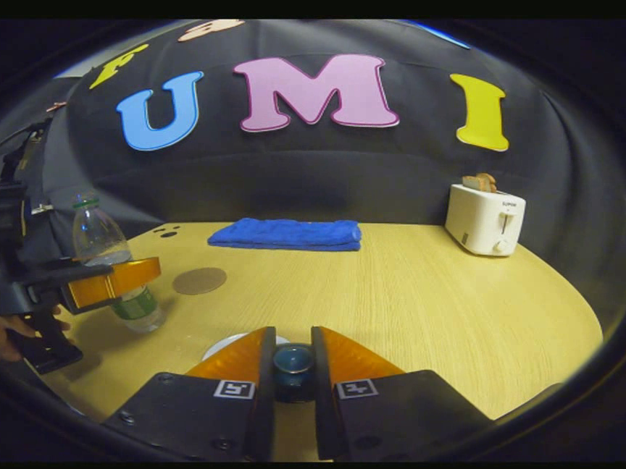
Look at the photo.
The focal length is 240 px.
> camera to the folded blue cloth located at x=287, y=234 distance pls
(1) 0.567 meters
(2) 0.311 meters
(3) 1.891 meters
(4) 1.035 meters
(1)
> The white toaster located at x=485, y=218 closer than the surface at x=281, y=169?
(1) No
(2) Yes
(2)
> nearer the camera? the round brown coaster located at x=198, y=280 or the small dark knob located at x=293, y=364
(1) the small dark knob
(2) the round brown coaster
(1)
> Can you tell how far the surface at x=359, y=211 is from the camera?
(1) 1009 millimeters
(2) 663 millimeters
(2)
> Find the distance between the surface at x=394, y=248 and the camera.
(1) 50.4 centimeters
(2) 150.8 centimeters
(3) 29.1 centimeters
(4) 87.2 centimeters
(1)
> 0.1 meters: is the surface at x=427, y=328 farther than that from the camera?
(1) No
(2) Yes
(2)
